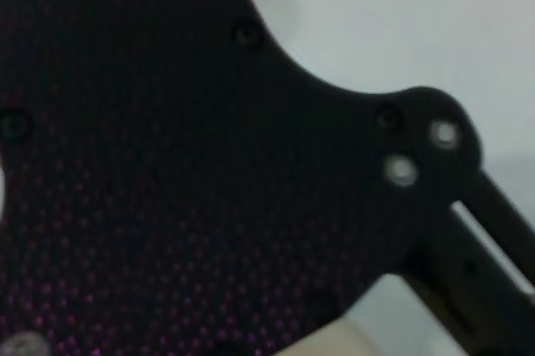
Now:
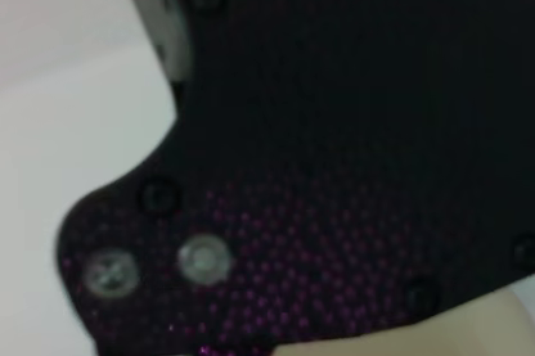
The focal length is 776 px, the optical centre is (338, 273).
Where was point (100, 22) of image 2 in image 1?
hidden
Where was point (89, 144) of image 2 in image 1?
hidden
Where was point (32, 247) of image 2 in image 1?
out of view
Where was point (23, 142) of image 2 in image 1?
out of view
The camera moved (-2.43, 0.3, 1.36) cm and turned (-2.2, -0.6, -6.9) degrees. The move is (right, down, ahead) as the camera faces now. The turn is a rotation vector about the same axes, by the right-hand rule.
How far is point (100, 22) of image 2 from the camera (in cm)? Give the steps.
Same point in image 1: hidden, so can't triangulate
Depth by eye ≈ 32.9 cm
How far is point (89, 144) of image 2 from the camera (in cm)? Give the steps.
Same point in image 1: hidden, so can't triangulate
Depth by eye ≈ 29.4 cm
